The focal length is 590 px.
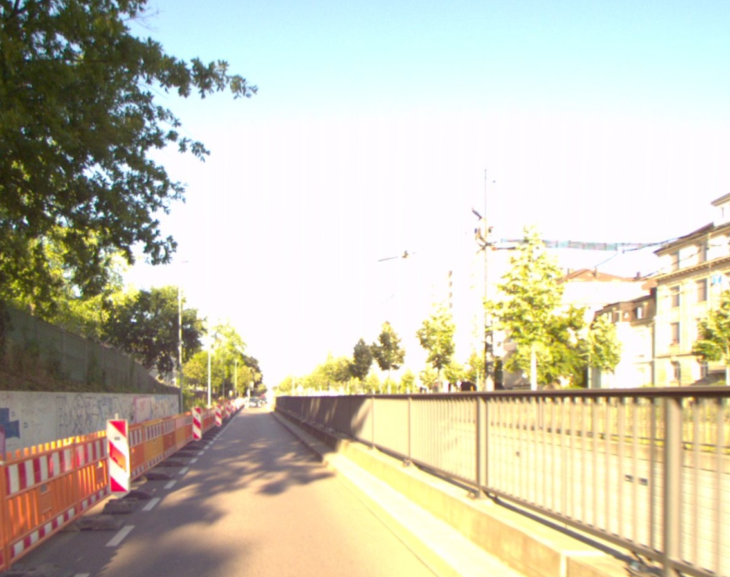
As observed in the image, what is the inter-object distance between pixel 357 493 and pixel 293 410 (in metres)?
23.6

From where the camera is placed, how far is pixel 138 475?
32.2 ft

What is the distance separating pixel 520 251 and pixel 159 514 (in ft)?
50.8

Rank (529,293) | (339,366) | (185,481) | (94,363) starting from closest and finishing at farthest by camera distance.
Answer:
(185,481), (529,293), (94,363), (339,366)

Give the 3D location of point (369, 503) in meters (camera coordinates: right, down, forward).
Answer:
(0.03, 2.90, 7.69)

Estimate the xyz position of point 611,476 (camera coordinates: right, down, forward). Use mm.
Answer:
(1368, 1094, 3543)

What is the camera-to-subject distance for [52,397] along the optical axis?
12634mm

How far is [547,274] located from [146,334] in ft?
214

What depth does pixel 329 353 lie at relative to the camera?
6852cm

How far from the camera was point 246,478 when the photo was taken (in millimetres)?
11093

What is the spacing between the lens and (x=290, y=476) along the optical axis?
11.2 m

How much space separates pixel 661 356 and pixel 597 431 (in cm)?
7068

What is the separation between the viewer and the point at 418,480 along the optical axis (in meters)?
7.59

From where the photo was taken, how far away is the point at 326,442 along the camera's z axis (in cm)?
1539

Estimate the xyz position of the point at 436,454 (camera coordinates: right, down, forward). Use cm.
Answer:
(76, 187, 663)

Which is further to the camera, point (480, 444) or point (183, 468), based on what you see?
point (183, 468)

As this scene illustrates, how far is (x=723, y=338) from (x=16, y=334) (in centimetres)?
3140

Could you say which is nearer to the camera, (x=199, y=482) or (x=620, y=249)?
(x=199, y=482)

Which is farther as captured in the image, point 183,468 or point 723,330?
point 723,330

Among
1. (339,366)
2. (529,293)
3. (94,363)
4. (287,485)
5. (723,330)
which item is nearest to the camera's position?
(287,485)

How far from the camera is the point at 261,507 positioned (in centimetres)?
825

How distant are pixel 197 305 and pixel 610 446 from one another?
7313 centimetres

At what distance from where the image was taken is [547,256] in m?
20.0
